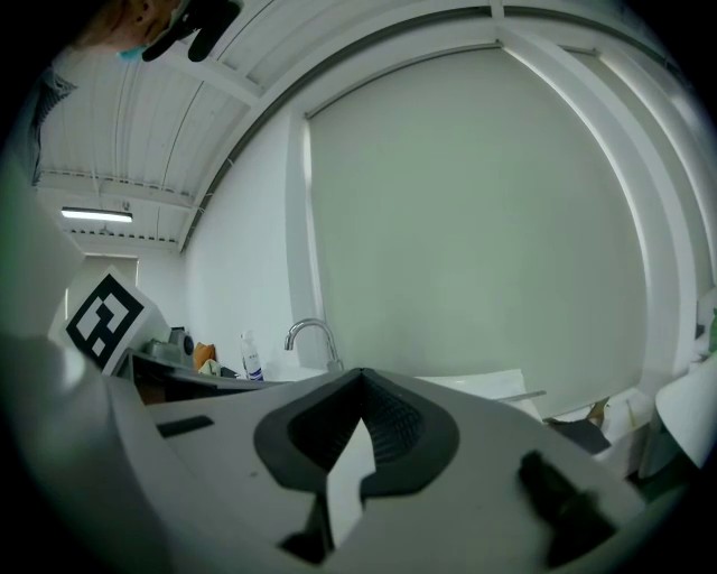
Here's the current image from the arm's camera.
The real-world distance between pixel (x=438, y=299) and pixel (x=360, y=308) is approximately 34 cm.
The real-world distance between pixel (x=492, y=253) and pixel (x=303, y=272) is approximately 84 cm.
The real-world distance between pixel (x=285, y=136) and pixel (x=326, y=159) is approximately 38 cm.
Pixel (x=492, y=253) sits 52 cm from the camera.
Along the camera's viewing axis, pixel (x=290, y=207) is 83 cm out.
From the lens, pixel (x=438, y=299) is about 61 cm away.
